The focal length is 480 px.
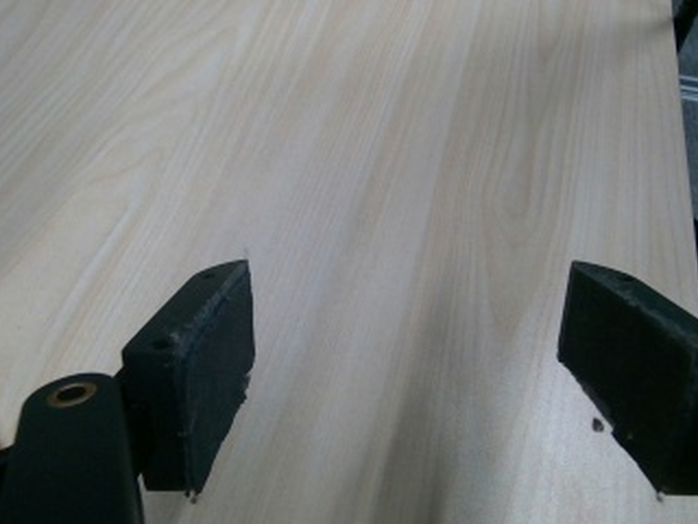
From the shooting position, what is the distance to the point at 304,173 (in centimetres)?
21.0

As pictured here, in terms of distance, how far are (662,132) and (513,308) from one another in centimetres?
12.4

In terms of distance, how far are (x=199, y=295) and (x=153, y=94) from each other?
0.629 feet

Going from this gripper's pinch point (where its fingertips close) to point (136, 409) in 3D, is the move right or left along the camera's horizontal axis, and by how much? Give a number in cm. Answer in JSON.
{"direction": "left", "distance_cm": 4.5}

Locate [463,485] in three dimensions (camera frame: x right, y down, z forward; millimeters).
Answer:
(35, 69, 144)

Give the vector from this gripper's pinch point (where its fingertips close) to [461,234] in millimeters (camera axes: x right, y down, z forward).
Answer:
(32, -19, 77)

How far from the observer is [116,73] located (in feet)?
0.81

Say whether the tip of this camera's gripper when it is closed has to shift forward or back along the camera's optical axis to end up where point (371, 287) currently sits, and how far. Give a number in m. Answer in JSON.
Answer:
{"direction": "forward", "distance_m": 0.067}

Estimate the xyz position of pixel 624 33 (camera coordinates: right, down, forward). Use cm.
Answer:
(15.2, -12.6, 25.4)

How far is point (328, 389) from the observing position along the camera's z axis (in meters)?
0.16

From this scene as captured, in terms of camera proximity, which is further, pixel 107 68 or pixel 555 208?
pixel 107 68

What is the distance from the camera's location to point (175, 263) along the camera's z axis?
0.19 metres

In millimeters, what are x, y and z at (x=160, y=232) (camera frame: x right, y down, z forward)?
(-77, -12, 196)

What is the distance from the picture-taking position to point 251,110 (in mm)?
231

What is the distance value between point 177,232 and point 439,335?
113 millimetres

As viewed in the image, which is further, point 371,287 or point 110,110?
point 110,110

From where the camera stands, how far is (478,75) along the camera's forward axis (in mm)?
240

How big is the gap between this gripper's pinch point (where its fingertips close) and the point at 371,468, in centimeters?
6.7

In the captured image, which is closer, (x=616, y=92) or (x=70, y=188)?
(x=70, y=188)

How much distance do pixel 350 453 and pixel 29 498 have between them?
111mm

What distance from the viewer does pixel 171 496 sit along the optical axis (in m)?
0.14

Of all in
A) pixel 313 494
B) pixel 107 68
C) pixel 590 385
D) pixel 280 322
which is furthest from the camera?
pixel 107 68

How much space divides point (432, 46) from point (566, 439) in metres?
0.20

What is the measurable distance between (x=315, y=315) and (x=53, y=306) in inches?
3.89

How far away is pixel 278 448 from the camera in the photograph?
152mm

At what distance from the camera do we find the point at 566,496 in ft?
0.46

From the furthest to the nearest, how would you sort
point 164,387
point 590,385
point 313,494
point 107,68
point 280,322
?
point 107,68 > point 280,322 > point 313,494 > point 590,385 > point 164,387
